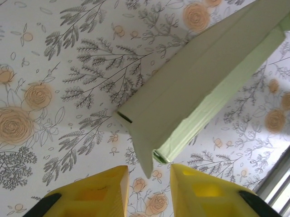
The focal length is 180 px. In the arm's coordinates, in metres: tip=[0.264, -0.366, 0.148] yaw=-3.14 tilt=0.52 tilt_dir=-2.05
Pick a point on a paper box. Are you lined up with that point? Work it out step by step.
Paper box: at (195, 90)
Going straight down, the gripper lands at: (122, 136)
Gap right in the picture ~ 0.042 m
Gap up in the picture ~ 0.047 m
Picture right, in the arm's axes = (cos(yaw), sin(yaw)) = (cos(-3.14), sin(-3.14)) = (-1.000, -0.002)
Picture up, in the arm's axes = (-sin(yaw), cos(yaw)) = (0.002, -1.000)
Move = gap right * picture right + gap up * picture up = 0.042 * (-1.000, -0.002) + 0.047 * (0.002, -1.000) = (-0.042, -0.047) m
New position = tip + move = (0.264, -0.366) + (-0.042, -0.047) = (0.222, -0.413) m
Distance to move = sqrt((-0.042)**2 + (-0.047)**2) = 0.063 m
Lined up (within 0.02 m)? 0.063 >= 0.02, so no
